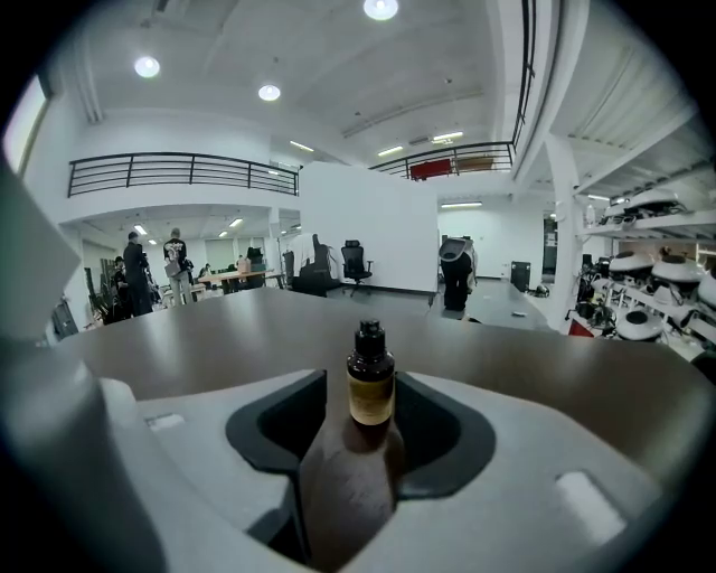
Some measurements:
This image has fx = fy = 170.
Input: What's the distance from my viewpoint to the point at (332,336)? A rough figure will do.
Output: approximately 24 cm
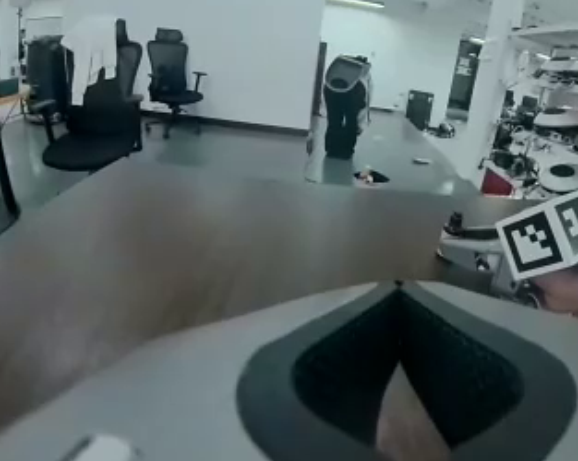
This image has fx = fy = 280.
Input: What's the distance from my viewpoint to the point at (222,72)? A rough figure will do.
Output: approximately 318 cm
